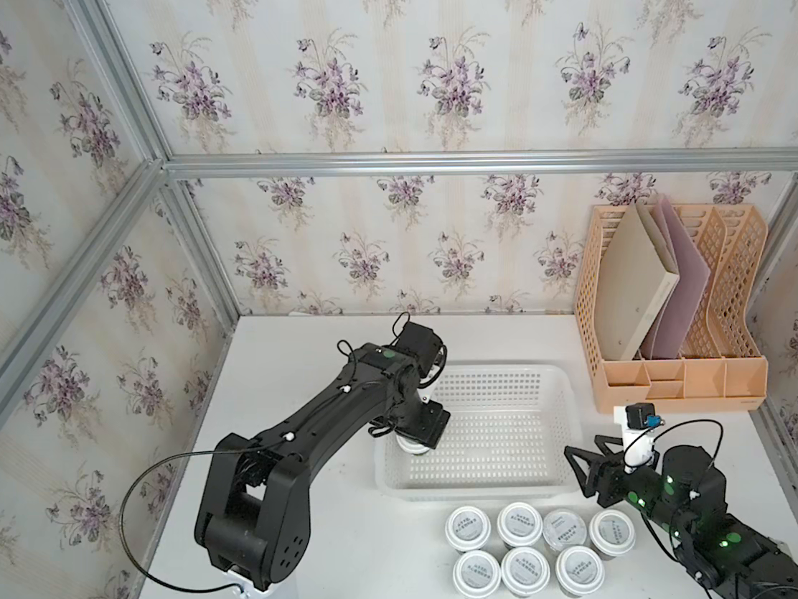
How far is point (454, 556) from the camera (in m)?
0.814
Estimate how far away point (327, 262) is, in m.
1.172
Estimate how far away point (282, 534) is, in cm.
47.7
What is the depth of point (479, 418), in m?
1.045
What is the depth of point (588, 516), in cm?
85.6
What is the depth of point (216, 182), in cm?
103.0
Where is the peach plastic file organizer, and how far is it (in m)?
(663, 293), 0.901 m
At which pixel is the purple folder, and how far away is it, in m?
(665, 340), 1.065 m
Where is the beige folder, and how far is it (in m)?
(634, 266), 1.013 m
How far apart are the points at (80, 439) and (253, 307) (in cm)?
52.7
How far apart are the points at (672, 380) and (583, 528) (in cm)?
38.0
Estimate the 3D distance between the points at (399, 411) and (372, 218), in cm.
51.9
